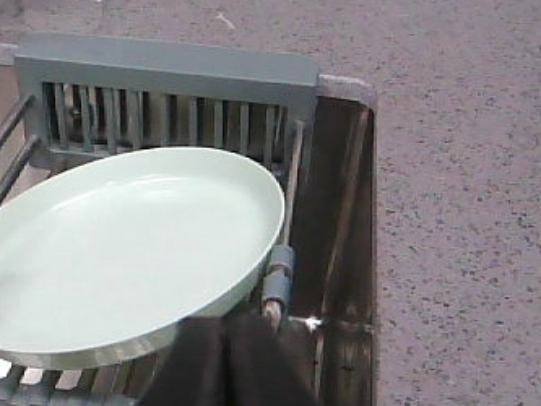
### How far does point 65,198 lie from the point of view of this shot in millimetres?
488

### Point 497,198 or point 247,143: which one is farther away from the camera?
point 247,143

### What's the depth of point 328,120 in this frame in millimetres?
510

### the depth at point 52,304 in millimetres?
413

